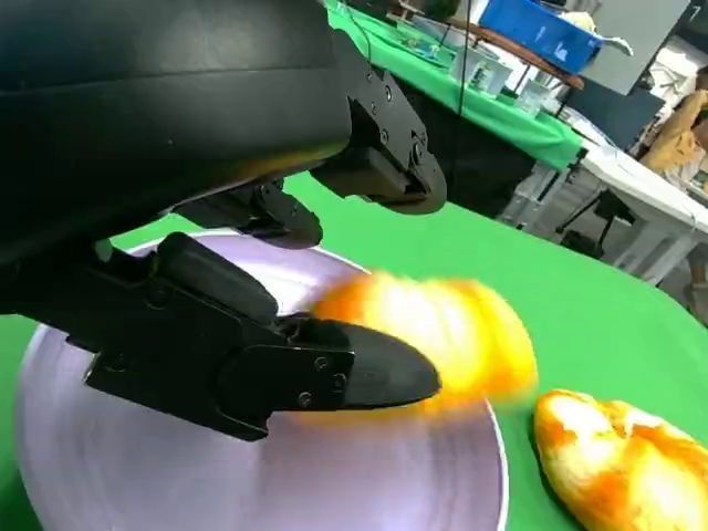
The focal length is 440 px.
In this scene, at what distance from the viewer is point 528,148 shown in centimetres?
83.1

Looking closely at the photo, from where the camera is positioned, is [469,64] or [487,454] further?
[469,64]

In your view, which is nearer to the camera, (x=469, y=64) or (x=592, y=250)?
(x=469, y=64)

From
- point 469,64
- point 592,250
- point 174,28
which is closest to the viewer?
point 174,28

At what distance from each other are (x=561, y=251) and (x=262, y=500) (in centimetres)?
48.8

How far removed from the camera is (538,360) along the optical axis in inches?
12.37

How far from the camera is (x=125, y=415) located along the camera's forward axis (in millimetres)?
161

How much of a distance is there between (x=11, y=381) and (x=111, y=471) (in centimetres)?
5.5

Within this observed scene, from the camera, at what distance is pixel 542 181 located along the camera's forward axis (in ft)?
2.912

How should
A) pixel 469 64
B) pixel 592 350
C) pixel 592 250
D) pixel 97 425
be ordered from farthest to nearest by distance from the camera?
1. pixel 592 250
2. pixel 469 64
3. pixel 592 350
4. pixel 97 425

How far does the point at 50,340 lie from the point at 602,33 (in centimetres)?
141.3

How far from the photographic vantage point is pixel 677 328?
0.493 metres

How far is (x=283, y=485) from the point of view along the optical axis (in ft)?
0.538

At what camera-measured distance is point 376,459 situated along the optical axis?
189mm

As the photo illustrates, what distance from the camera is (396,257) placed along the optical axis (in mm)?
356

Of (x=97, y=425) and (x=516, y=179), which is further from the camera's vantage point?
(x=516, y=179)

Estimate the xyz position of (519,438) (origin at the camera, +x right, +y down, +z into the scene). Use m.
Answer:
(0.090, 0.097, 0.244)

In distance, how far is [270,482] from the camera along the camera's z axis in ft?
0.535

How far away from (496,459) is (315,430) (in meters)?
0.078

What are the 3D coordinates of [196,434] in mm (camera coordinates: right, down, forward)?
(-63, 65, 167)

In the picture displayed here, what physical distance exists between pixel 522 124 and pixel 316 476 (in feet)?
2.611

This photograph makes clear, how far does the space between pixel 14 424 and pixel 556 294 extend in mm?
421

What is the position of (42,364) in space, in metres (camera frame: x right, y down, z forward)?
(-0.109, 0.034, 0.147)
